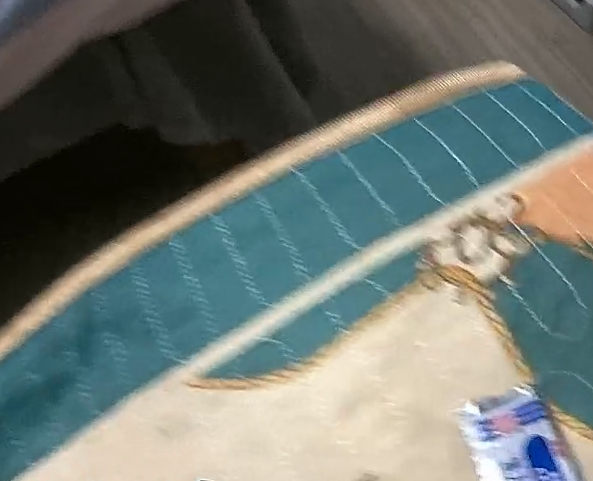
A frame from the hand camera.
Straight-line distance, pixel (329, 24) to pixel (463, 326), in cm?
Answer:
68.8 cm.
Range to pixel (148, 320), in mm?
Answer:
179 mm.
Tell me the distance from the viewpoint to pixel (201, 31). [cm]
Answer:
34.7 cm.
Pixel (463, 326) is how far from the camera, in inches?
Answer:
6.1 in.
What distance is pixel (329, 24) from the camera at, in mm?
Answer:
736 mm.
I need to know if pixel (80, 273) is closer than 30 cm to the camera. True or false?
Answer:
True.
